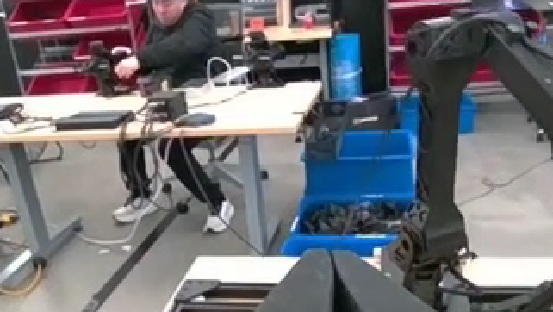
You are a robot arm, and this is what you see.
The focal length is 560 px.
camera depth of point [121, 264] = 2.82 m
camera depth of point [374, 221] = 2.57 m
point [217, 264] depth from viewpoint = 1.00 m
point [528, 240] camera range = 2.68 m
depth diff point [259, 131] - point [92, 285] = -0.55 m
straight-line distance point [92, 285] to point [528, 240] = 2.12 m
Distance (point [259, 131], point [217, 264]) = 1.14 m
